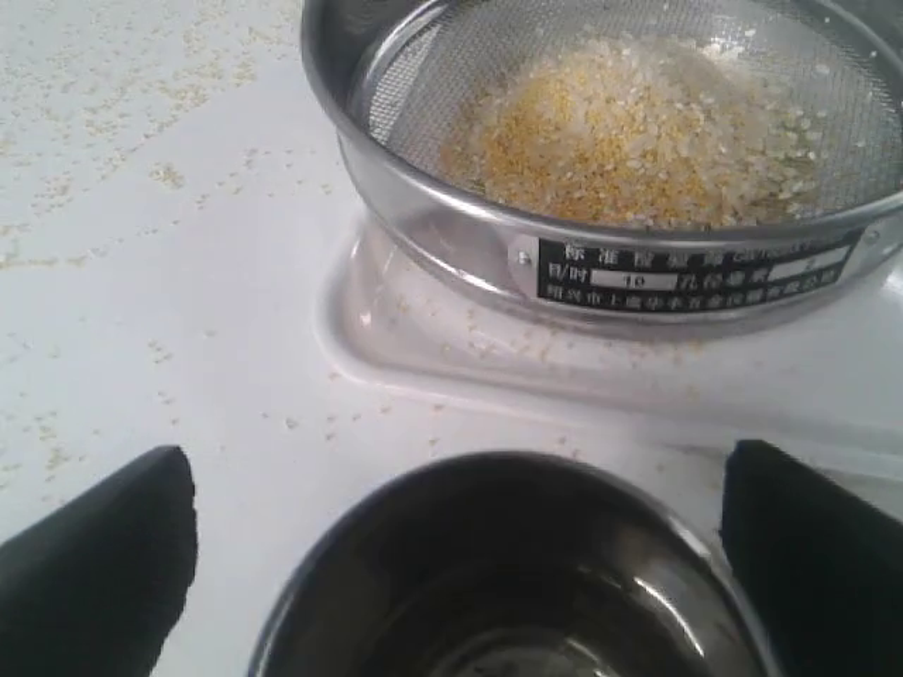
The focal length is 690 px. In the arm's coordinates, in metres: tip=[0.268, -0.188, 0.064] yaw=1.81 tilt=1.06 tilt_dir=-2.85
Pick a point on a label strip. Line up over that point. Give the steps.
Label strip: pixel (692, 270)
Going straight down, the gripper lands at: (459, 492)
Offset right in the picture ≈ 0.054 m
Offset up in the picture ≈ 0.061 m
Picture right, in the arm's axes = (cos(yaw), sin(yaw)) = (cos(1.81), sin(1.81)) = (-0.237, 0.972)
Picture up, in the arm's axes = (-sin(yaw), cos(yaw)) = (-0.972, -0.237)
Move = offset right · picture right + offset up · picture up = 0.054 · (-0.237, 0.972) + 0.061 · (-0.972, -0.237) = (-0.072, 0.038) m
Target = tip + move = (0.268, -0.188) + (-0.072, 0.038) = (0.196, -0.150) m
Length of the move = √((-0.072)² + 0.038²) = 0.081 m
Lined up already (within 0.02 m)? 0.081 ≥ 0.02, so no
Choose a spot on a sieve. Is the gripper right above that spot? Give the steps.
Sieve: pixel (466, 240)
Going straight down, the gripper lands at: (459, 492)
Offset right in the picture ≈ 0.001 m
Offset up in the picture ≈ 0.076 m
Picture right, in the arm's axes = (cos(yaw), sin(yaw)) = (cos(1.81), sin(1.81)) = (-0.237, 0.972)
Picture up, in the arm's axes = (-sin(yaw), cos(yaw)) = (-0.972, -0.237)
Move = offset right · picture right + offset up · picture up = 0.001 · (-0.237, 0.972) + 0.076 · (-0.972, -0.237) = (-0.074, -0.017) m
Target = tip + move = (0.268, -0.188) + (-0.074, -0.017) = (0.194, -0.205) m
Length of the move = √((-0.074)² + (-0.017)²) = 0.076 m
Lined up (within 0.02 m)? 0.076 ≥ 0.02, so no
